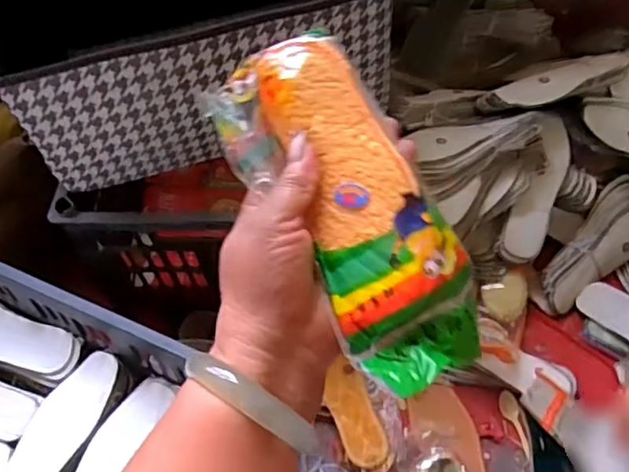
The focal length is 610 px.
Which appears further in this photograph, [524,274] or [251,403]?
[524,274]

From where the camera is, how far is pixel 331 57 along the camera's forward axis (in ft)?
1.08

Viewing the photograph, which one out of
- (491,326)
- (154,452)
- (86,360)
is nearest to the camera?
(154,452)

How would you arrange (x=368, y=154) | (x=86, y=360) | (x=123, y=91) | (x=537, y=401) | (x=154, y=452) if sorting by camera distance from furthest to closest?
1. (x=537, y=401)
2. (x=86, y=360)
3. (x=123, y=91)
4. (x=368, y=154)
5. (x=154, y=452)

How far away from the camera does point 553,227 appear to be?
3.124 ft

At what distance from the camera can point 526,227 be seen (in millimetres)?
886

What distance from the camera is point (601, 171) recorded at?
3.314ft

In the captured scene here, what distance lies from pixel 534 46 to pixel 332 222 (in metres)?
0.86

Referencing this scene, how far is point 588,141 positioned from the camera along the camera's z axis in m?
0.94

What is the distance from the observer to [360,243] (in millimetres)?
313

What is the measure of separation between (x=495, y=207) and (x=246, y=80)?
2.075ft

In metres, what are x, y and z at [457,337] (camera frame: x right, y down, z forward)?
(0.071, 0.050, 0.306)

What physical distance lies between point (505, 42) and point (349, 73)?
2.681ft

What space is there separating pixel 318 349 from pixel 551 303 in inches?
26.74

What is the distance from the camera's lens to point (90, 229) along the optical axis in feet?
2.42

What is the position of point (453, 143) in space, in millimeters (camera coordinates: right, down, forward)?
(188, -125, 830)

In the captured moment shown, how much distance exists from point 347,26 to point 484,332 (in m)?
0.45

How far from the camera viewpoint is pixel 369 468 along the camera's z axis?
767 millimetres

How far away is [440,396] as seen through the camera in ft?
2.76

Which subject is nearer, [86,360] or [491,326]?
[86,360]

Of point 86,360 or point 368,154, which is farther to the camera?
point 86,360

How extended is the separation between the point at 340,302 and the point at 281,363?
0.04 metres

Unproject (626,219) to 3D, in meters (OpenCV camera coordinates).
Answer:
(0.474, -0.024, 0.933)
